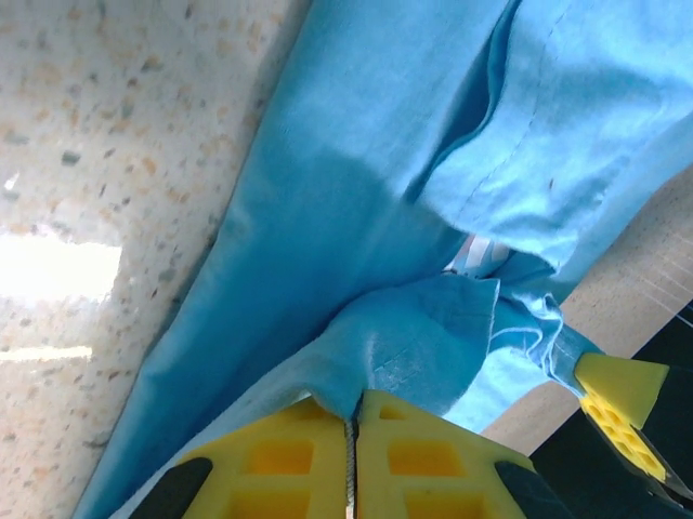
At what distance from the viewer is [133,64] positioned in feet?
0.267

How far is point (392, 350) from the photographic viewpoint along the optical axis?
13.6cm

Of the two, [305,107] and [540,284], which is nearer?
[305,107]

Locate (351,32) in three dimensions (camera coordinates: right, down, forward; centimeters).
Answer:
(0.1, -5.2, 9.6)

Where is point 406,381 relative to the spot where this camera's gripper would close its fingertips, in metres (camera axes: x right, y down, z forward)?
(0.018, 0.005, 0.042)

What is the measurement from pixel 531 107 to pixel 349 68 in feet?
0.203

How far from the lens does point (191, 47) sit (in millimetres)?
84

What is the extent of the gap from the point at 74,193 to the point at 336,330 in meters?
0.076

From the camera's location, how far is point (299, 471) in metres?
0.070

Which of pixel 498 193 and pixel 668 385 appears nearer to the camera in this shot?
pixel 498 193

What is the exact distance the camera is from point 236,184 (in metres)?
0.109

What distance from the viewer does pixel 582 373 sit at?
224mm

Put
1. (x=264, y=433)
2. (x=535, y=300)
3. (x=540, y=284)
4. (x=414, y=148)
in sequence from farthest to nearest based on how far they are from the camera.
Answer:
(x=540, y=284) > (x=535, y=300) > (x=414, y=148) > (x=264, y=433)

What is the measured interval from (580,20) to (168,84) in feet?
0.381

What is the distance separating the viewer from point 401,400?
3.29 inches

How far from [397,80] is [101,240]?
8.4cm

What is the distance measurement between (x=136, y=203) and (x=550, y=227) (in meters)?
0.142

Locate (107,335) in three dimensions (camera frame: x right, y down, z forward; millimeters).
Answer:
(-67, 22, 118)

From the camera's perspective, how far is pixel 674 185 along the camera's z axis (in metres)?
0.261

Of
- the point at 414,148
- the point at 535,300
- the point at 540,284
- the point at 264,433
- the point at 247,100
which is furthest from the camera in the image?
the point at 540,284

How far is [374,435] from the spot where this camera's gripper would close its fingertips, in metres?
0.024

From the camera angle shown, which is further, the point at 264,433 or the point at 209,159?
the point at 209,159

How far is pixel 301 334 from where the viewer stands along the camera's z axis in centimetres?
15.2

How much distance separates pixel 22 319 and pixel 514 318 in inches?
6.84

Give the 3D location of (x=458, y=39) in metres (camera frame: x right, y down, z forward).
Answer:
(0.030, -0.058, 0.111)

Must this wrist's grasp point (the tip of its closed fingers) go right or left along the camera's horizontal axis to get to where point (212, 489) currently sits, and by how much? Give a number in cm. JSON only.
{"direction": "left", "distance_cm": 1.9}

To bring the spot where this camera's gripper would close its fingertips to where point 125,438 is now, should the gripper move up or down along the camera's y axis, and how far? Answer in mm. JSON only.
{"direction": "down", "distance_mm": 28}
